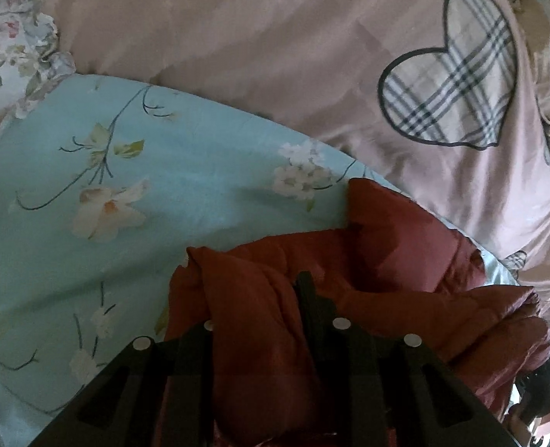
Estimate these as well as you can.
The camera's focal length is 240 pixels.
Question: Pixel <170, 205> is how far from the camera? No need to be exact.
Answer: 19 cm.

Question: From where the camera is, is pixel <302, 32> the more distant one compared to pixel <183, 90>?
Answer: No.

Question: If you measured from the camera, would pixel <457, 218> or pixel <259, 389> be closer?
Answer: Pixel <259, 389>.

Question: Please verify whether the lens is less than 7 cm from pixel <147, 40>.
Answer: No.

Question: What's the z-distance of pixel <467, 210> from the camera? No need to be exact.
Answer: 30 cm.

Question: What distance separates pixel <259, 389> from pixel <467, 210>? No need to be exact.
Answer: 41 cm.

